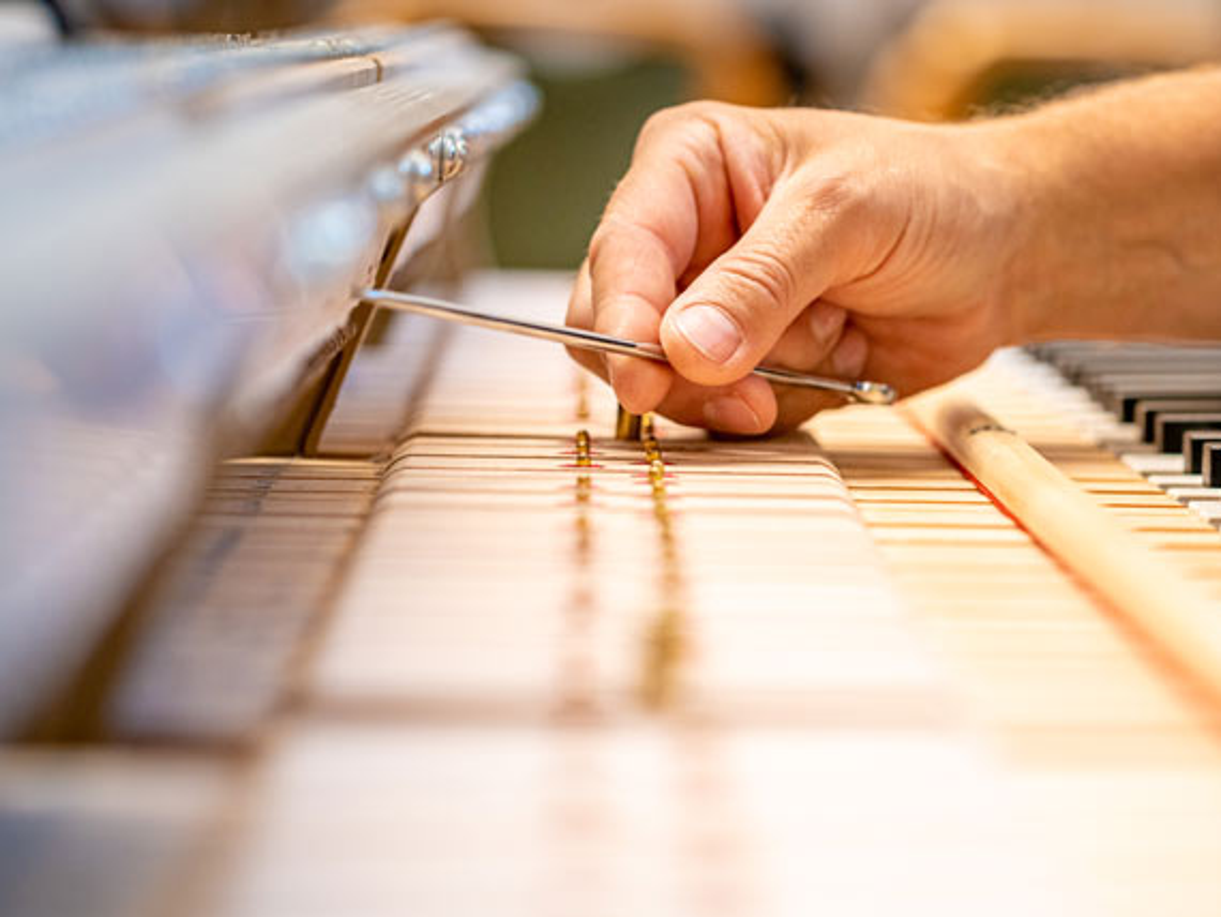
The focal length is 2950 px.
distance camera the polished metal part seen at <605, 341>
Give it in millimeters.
Looks like 755 mm.
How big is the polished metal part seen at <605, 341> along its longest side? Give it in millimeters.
It's 138 mm long.
